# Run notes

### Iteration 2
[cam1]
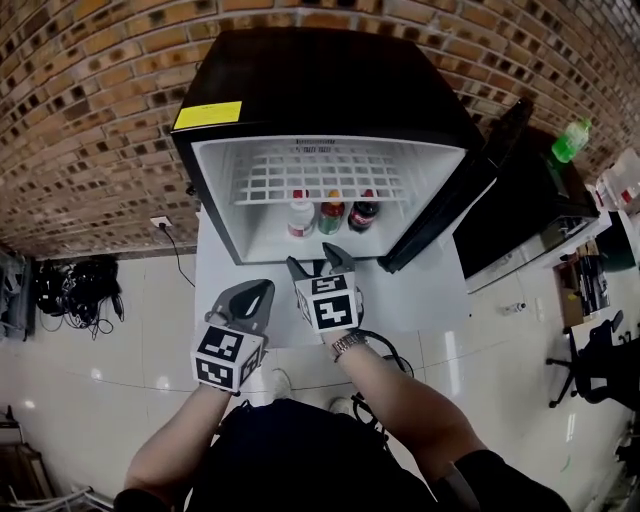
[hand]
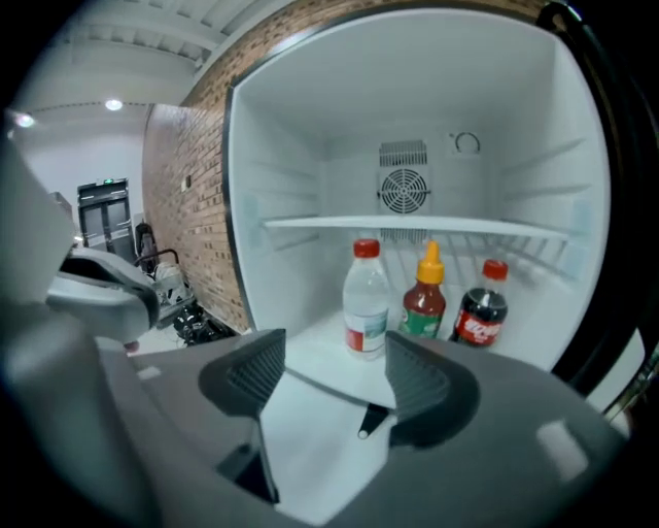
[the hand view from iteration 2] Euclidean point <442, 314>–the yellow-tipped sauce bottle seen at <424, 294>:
4 centimetres.
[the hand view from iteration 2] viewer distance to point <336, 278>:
38 centimetres.

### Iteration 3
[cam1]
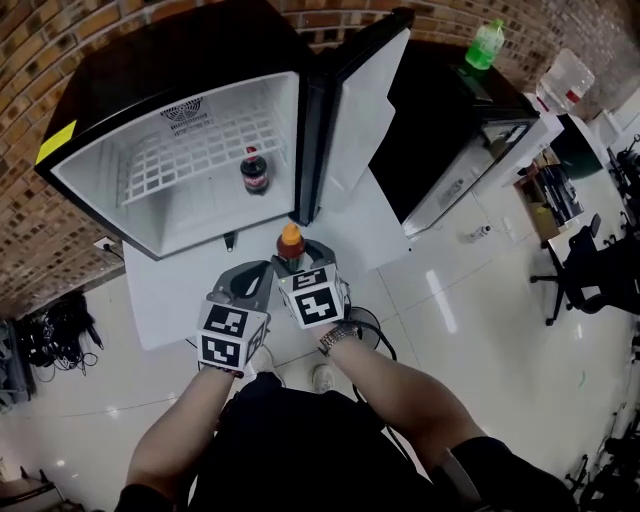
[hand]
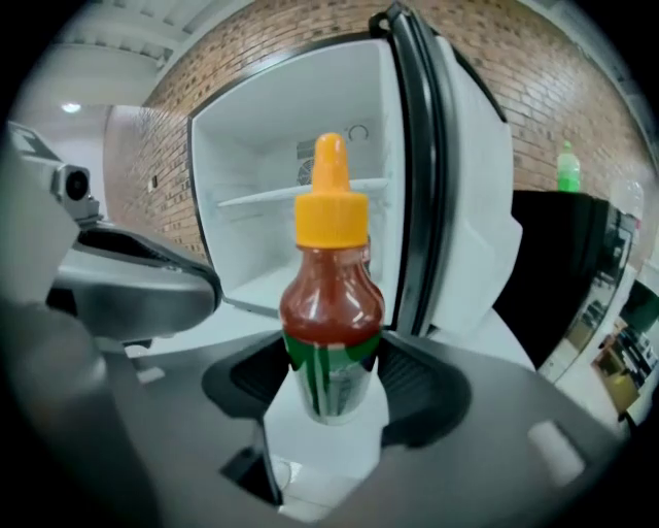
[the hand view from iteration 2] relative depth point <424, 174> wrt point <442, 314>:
7 centimetres.
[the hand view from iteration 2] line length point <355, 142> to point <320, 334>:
38 centimetres.
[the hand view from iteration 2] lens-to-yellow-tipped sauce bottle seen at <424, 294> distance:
16 centimetres.
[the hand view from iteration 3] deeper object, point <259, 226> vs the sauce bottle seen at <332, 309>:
Point <259, 226>.
